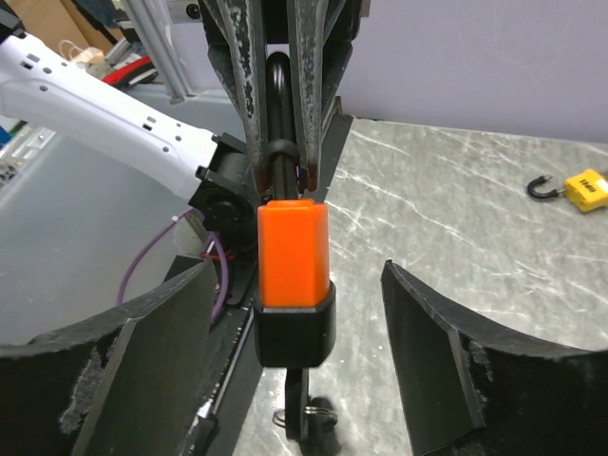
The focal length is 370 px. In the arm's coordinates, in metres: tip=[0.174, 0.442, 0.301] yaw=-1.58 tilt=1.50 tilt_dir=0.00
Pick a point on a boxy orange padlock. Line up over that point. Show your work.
Boxy orange padlock: pixel (293, 253)
Spot straight below the gripper: (297, 272)
Error right in the image ≈ 0.007 m
Error up in the image ≈ -0.024 m, after correcting for the viewing angle (in raw pixels, the point is above the landing spot)
Image right, in the arm's axes = (cos(yaw), sin(yaw)) = (cos(-1.58), sin(-1.58)) = (-0.009, -1.000)
Image up, in the arm's axes = (-sin(yaw), cos(yaw)) = (1.000, -0.009)
Move = error right * image right + error up * image up = 0.007 * (-0.009, -1.000) + (-0.024) * (1.000, -0.009) = (-0.024, -0.007) m
Target = tip + move = (0.174, 0.442) + (-0.024, -0.007) = (0.150, 0.435) m
Distance to move = sqrt((-0.024)^2 + (-0.007)^2) = 0.025 m
Lined up before moving (within 0.02 m)? 0.025 >= 0.02, so no
